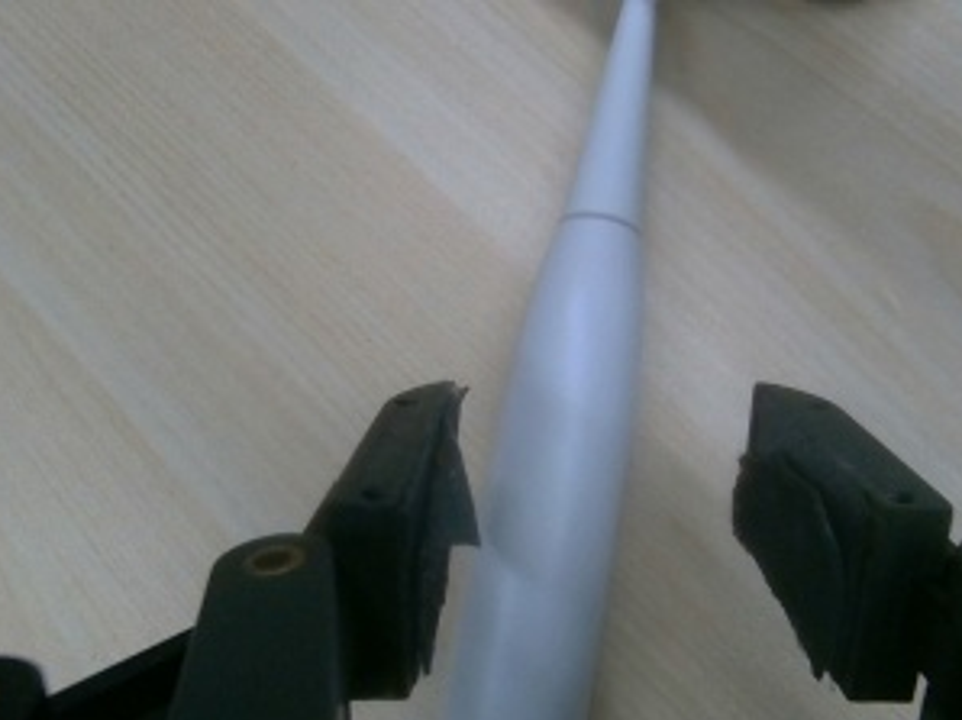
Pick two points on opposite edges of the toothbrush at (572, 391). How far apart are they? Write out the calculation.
Actual size: about 2.3 cm
Edges: (512, 381), (633, 402)
Size in the image = sqrt((633 - 512)^2 + (402 - 381)^2) = 123 px
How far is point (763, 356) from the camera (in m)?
0.14
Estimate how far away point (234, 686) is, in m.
0.05
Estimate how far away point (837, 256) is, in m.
0.14
